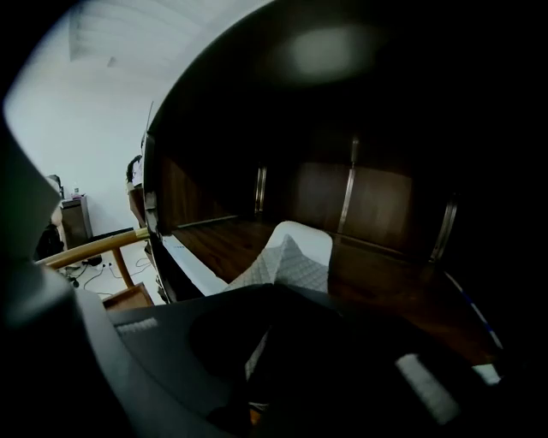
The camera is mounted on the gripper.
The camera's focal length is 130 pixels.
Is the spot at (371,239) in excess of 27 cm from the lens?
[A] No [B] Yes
[B] Yes
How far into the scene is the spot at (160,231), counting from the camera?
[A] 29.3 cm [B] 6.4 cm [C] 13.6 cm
[A] 29.3 cm
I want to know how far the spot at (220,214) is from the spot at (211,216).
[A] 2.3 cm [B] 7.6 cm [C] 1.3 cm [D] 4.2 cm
[D] 4.2 cm
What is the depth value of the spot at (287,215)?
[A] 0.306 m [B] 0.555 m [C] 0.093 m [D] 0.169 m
[B] 0.555 m
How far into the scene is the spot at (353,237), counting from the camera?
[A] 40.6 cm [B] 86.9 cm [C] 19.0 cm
[A] 40.6 cm
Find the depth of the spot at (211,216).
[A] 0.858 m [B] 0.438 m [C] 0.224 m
[B] 0.438 m
